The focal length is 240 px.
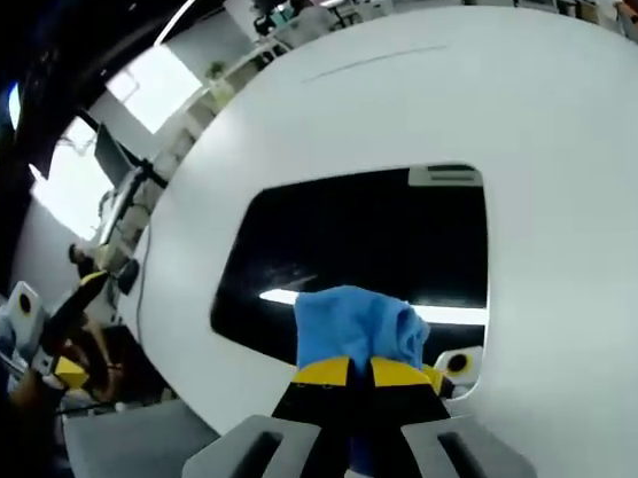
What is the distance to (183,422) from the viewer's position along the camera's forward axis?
0.173m

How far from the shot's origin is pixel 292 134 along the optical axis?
0.321 m

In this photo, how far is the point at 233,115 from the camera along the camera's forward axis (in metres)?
0.612

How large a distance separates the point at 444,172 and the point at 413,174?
0.080 ft

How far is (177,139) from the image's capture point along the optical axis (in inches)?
155.47

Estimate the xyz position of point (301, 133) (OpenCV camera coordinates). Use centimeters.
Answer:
(-2.7, -14.3, 30.8)

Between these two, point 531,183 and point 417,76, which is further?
point 417,76

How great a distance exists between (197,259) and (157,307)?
0.125 metres

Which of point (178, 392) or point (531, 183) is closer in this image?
point (531, 183)

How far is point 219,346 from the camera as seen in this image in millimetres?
198

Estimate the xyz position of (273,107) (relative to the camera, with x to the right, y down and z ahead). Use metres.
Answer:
(-0.100, -0.272, 0.444)

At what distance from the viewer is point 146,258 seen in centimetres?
44.4

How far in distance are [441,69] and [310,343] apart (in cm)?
35.8

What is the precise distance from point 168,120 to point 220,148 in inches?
190.48

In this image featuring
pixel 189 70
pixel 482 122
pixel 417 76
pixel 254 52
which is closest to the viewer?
pixel 482 122

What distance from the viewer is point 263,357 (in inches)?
6.57

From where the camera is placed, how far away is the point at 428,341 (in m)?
0.111

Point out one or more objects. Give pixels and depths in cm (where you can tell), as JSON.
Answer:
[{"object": "cloth", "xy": [355, 327], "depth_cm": 11.0}, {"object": "dark mirror", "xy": [359, 244]}]
